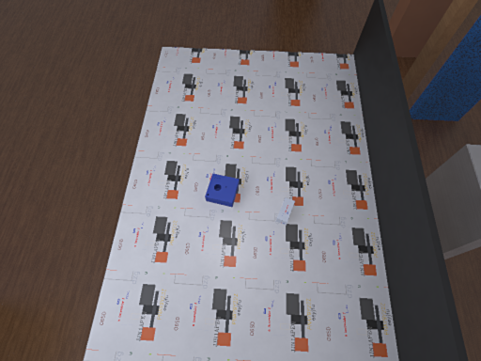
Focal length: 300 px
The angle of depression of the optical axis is 63°.
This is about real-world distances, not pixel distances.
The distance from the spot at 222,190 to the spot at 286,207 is 9.9 inches.
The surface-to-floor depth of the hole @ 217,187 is 1.4 inches.
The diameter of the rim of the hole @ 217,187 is 1.1 inches.
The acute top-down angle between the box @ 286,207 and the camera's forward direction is 23°.
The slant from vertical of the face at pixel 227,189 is 90°.
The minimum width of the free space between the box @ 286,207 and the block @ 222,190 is 6.9 inches.
